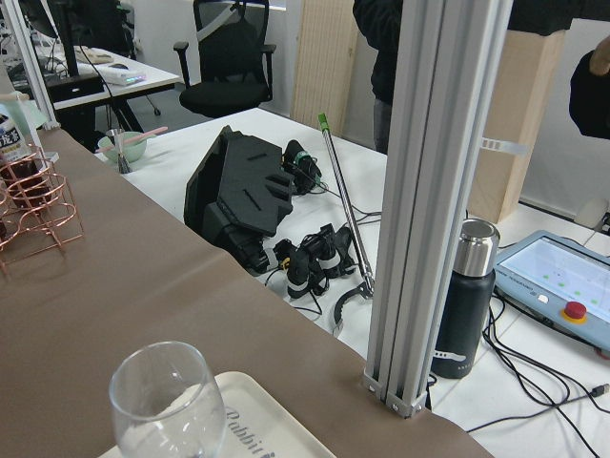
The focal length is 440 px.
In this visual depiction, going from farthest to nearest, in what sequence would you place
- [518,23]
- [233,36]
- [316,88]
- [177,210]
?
[233,36] > [316,88] > [177,210] > [518,23]

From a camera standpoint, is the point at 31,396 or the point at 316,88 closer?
the point at 31,396

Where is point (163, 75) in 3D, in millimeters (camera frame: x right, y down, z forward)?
(-679, -722, 2097)

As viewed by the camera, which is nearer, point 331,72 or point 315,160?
point 315,160

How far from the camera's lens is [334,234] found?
2.623 feet

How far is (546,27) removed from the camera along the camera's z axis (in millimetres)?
767

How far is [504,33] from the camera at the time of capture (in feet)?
0.906

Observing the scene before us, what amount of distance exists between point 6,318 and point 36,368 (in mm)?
125

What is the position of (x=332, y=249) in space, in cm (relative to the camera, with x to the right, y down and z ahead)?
(4.4, 3.7, 74.7)

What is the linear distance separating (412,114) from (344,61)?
2.368 metres

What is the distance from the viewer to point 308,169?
1069 millimetres

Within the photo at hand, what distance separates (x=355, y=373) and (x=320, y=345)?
0.199 ft

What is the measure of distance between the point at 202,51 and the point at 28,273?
2.648m

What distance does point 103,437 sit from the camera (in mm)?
467

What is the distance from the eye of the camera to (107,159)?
1271 mm

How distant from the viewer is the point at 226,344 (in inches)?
22.38

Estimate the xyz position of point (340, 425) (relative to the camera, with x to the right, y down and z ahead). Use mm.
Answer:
(37, 211, 472)

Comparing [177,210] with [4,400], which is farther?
[177,210]

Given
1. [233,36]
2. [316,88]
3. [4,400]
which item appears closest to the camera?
[4,400]

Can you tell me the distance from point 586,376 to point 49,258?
0.859 metres

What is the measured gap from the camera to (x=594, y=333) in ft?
2.189

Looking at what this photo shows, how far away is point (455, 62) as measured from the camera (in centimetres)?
28.4

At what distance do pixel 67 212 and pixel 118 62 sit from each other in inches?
66.22
